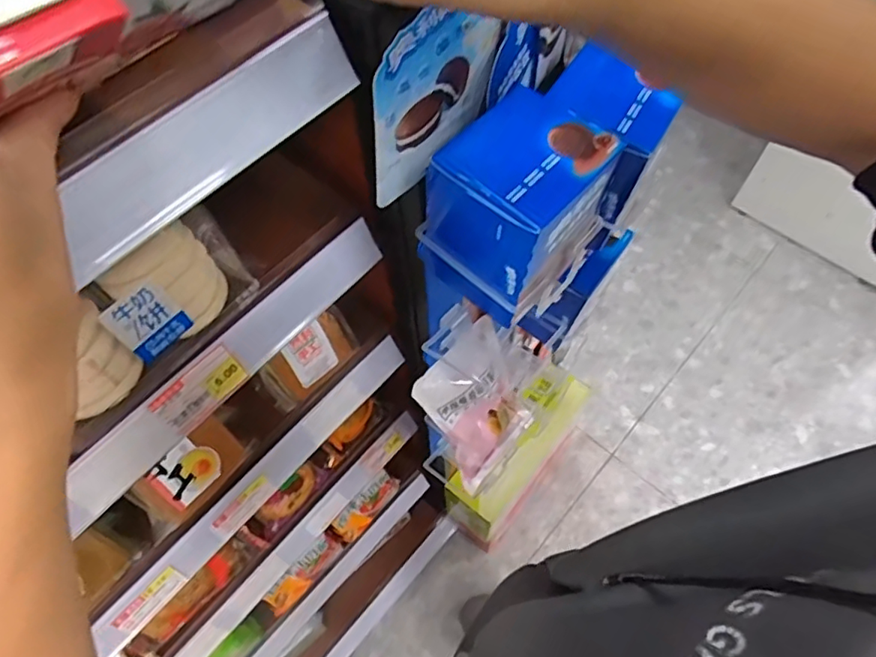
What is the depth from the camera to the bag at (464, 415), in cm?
66.4
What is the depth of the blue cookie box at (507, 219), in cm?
37.9
